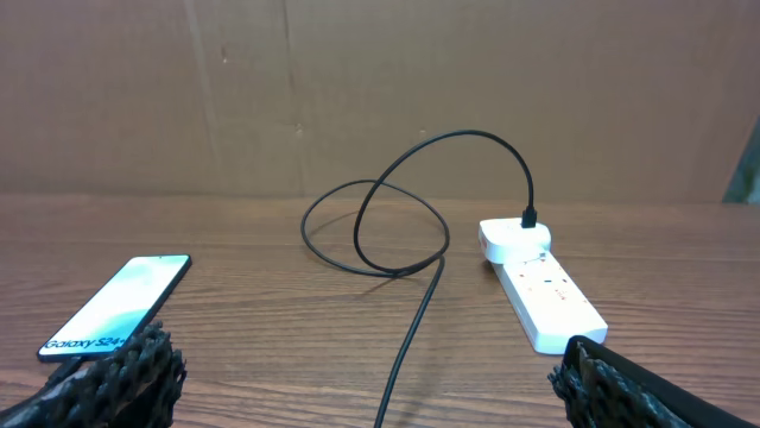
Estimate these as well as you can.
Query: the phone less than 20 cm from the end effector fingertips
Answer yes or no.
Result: no
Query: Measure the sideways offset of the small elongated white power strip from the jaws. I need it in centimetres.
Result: 15.8 cm right
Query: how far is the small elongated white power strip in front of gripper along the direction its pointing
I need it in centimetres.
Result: about 19.7 cm
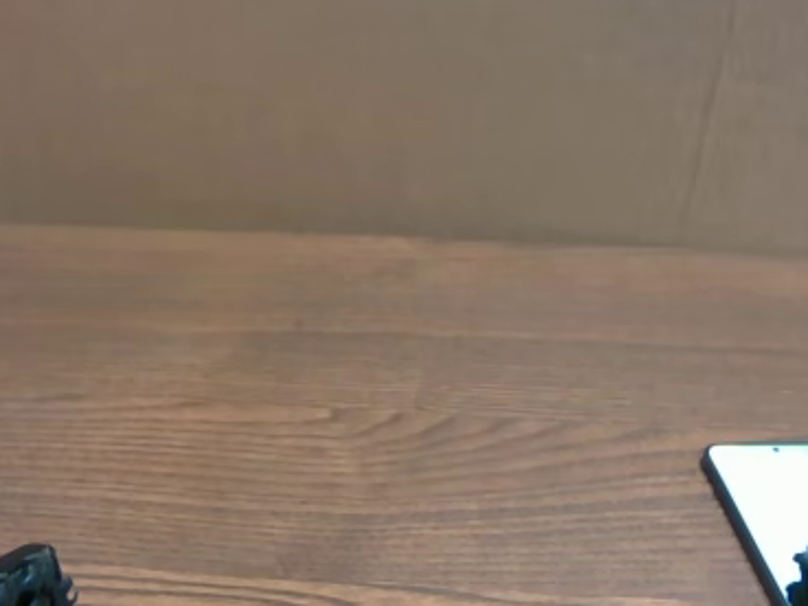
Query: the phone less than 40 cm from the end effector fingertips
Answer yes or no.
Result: yes
